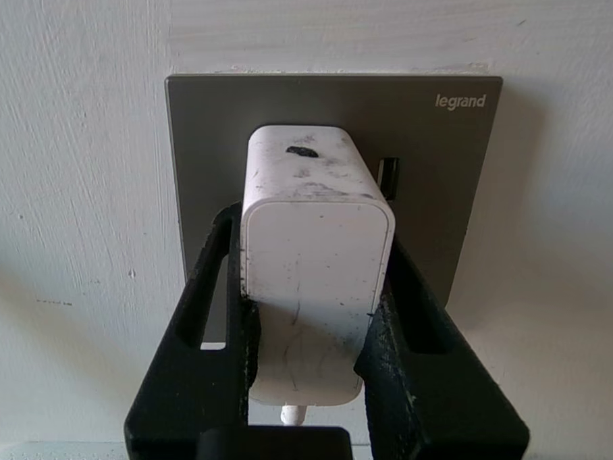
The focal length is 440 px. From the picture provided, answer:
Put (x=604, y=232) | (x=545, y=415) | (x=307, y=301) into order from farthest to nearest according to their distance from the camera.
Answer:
(x=545, y=415), (x=604, y=232), (x=307, y=301)

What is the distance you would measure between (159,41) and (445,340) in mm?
100

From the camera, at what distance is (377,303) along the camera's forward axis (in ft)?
0.31

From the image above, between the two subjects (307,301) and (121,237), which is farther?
(121,237)

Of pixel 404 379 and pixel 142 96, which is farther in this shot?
pixel 142 96

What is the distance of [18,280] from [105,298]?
30 millimetres

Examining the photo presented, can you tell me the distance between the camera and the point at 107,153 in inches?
4.94

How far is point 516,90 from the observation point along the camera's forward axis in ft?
0.43

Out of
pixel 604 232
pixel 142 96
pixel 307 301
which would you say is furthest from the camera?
pixel 604 232

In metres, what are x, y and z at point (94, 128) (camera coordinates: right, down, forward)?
(-0.061, -0.029, 0.122)

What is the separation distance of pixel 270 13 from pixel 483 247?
0.10 metres

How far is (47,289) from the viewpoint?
0.14 meters

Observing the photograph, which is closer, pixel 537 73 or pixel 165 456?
pixel 165 456

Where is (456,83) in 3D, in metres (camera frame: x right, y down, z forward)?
(0.037, -0.037, 0.117)

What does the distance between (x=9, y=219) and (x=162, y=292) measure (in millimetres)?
54

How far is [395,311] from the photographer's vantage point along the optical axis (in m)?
0.09

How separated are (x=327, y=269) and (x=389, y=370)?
0.02m

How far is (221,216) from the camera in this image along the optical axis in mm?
120

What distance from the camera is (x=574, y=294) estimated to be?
168 mm

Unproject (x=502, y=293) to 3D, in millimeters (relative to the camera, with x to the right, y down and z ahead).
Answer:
(69, 23, 164)

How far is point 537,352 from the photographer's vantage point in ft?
0.59

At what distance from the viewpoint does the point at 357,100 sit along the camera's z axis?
0.12 meters

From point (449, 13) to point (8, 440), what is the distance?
22.9 cm
